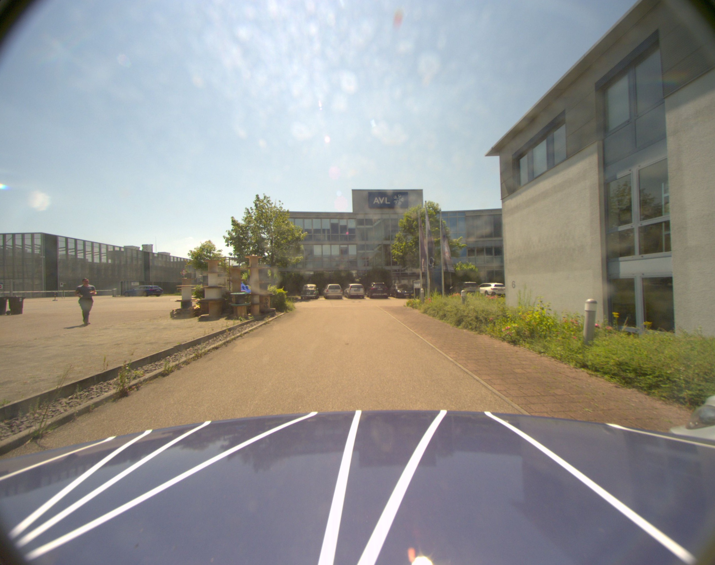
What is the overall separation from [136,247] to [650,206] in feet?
246

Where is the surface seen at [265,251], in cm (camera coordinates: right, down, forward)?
(-870, -315, 2338)

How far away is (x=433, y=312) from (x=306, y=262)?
2578cm

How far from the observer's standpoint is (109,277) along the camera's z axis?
44.3 m

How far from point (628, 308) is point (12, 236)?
206 ft

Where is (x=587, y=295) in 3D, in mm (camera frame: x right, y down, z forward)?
(8224, 363, 9043)

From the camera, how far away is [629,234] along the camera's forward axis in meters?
8.47

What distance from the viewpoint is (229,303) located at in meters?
12.3

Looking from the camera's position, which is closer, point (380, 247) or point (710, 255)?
point (710, 255)

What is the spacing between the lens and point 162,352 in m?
5.98

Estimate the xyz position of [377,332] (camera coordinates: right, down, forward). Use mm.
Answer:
(627, 1607, 8663)

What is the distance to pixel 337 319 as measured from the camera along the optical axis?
1173cm

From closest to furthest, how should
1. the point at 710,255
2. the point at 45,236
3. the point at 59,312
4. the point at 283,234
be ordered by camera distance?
the point at 710,255 → the point at 59,312 → the point at 283,234 → the point at 45,236

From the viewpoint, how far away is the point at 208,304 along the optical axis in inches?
467

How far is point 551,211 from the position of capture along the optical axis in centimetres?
1056

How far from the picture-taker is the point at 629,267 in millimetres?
7757

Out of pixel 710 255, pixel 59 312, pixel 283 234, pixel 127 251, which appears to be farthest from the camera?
pixel 127 251

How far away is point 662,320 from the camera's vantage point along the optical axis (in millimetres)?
8137

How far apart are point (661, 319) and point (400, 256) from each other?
19903 mm

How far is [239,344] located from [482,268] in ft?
116

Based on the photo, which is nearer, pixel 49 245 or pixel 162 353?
pixel 162 353

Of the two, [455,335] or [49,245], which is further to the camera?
[49,245]

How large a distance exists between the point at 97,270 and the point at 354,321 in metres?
53.5
